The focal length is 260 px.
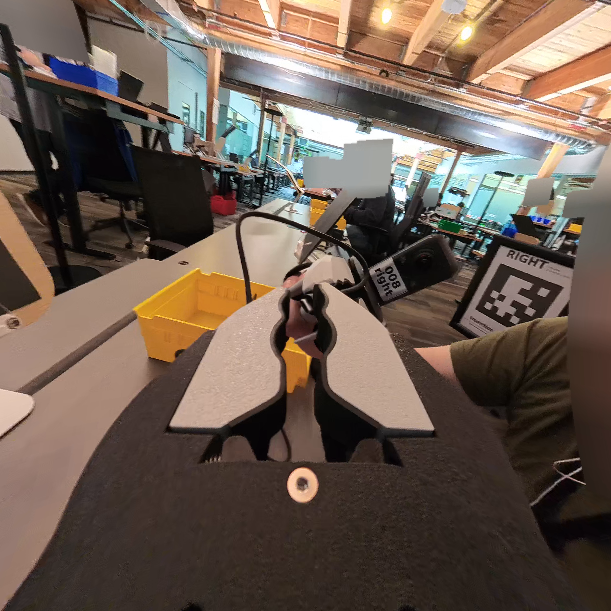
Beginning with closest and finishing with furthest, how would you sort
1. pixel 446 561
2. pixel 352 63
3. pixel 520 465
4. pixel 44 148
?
pixel 446 561 → pixel 520 465 → pixel 44 148 → pixel 352 63

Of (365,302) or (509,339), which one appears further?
(509,339)

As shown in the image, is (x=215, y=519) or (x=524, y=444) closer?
(x=215, y=519)

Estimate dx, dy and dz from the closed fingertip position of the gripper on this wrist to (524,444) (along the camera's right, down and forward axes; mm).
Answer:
(301, 199, 207)

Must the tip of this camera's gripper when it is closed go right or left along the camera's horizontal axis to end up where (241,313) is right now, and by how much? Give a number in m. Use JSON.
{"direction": "left", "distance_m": 0.025}

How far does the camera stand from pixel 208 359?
0.269 ft

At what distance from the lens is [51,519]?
0.248m

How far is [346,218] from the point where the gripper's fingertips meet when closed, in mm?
2250

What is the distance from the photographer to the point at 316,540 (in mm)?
43

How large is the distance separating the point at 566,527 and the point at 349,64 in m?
6.340

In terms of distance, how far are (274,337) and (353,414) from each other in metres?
0.038

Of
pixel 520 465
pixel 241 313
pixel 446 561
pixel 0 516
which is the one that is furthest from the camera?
pixel 520 465

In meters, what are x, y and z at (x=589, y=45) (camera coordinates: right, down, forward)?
(3.867, -3.543, 3.487)

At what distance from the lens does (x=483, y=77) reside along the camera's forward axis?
430.4 centimetres

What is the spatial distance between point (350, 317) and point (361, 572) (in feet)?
0.240

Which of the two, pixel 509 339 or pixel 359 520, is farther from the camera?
pixel 509 339

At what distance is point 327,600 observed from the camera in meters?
0.037

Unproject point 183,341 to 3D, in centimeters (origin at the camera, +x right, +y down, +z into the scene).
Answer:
(-19.9, 5.9, 41.9)

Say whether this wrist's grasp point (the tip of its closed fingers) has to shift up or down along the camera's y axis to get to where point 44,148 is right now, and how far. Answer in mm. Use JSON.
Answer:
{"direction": "up", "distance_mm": 1169}

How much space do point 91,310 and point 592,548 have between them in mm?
816

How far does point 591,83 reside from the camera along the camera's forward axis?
3606 millimetres

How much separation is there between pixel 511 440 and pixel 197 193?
5.662ft

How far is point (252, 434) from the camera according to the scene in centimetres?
6.8

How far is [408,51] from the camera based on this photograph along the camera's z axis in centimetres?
424.6

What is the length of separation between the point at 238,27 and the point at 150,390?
6.615 meters

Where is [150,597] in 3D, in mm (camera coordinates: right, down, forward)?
(-22, 42, 37)

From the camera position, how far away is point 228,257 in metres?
1.044
